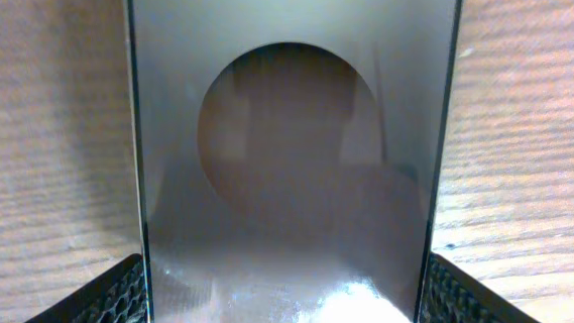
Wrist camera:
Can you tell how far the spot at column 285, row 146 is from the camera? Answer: ~8.9cm
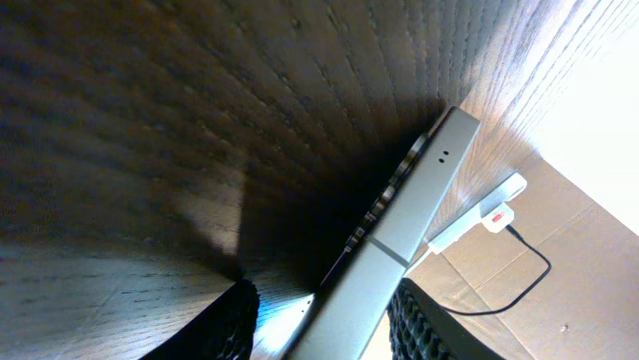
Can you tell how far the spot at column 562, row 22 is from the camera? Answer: ~8.9cm
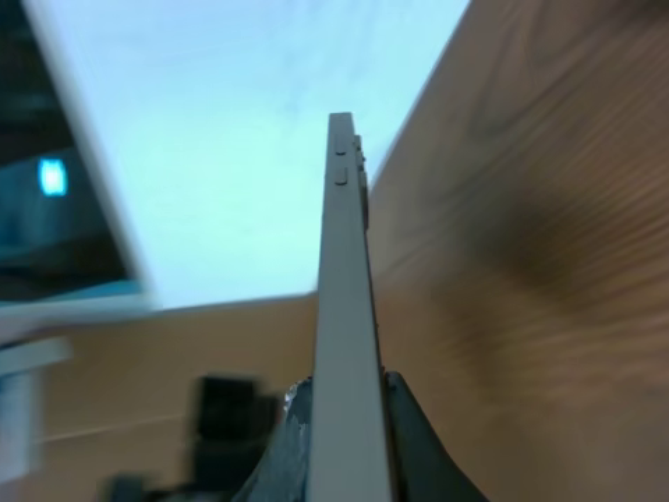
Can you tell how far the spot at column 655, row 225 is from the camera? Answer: ~25.7cm
